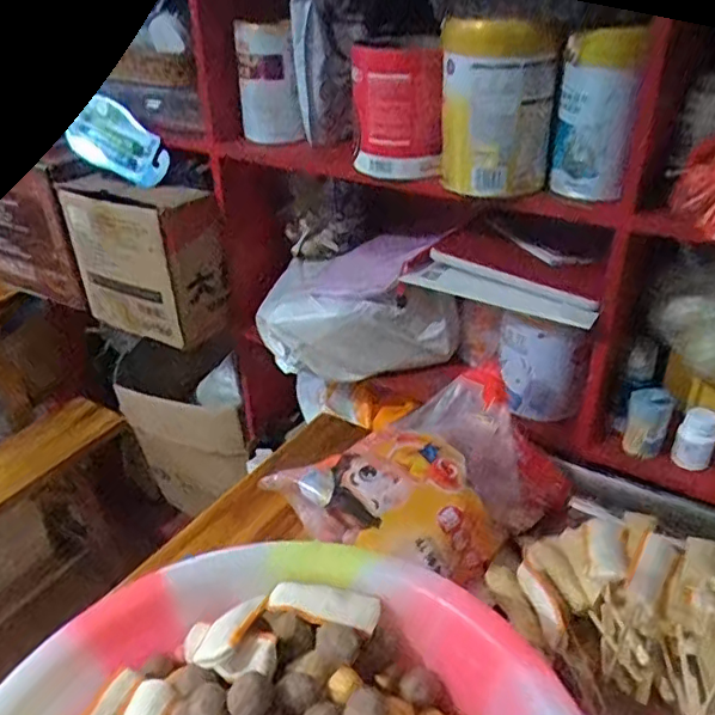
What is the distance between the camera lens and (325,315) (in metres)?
0.934

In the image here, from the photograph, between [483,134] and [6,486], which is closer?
[483,134]

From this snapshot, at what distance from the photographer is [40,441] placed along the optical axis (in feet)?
4.975

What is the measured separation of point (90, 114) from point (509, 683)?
0.998 meters

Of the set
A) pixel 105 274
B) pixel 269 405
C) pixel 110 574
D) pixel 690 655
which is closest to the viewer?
pixel 690 655

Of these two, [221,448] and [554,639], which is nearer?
[554,639]

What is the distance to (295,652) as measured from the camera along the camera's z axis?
57.7cm

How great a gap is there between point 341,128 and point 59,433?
1025 millimetres

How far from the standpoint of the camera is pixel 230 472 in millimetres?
1359

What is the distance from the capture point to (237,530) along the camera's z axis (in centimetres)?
84.4

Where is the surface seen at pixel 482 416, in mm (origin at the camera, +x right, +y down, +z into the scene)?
(144, 68, 776)

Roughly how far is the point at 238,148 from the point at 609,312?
571mm

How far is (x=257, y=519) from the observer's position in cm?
83.9

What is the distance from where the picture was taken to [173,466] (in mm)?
1411

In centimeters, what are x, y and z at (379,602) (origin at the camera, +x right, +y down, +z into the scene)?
(2.0, 21.9, 60.2)

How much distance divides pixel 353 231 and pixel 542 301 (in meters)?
0.387

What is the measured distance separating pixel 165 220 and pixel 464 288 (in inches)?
17.51

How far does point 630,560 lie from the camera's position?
686 millimetres

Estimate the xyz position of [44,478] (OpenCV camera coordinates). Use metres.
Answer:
(-0.719, 0.279, 1.541)

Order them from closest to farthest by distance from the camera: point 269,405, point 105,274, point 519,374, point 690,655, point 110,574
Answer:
1. point 690,655
2. point 519,374
3. point 105,274
4. point 269,405
5. point 110,574

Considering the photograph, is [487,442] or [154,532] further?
[154,532]

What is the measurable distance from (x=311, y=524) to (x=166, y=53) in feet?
2.313

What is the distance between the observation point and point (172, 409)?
4.297ft
